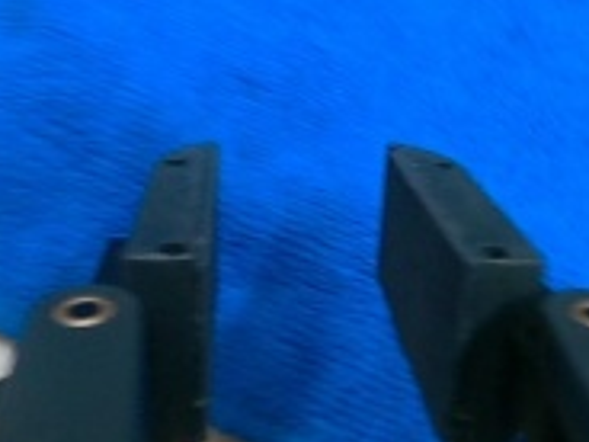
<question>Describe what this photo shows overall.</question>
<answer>Two dark gripper jaws reach in from the bottom of the view, one on the left and one on the right. Behind them is a bright blue, fabric-like surface with a fine texture. The picture is rather blurry, and nothing is held between the jaws.</answer>
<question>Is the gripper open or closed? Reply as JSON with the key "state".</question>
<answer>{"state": "open"}</answer>
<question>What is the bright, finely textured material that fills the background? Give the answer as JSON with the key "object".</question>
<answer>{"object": "blue cloth"}</answer>
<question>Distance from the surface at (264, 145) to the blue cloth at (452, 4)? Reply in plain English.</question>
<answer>Around 7.6 cm.</answer>
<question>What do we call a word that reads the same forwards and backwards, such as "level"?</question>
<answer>It is called a palindrome.</answer>
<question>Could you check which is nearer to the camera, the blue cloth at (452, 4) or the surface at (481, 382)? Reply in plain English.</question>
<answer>Going with the surface at (481, 382).</answer>
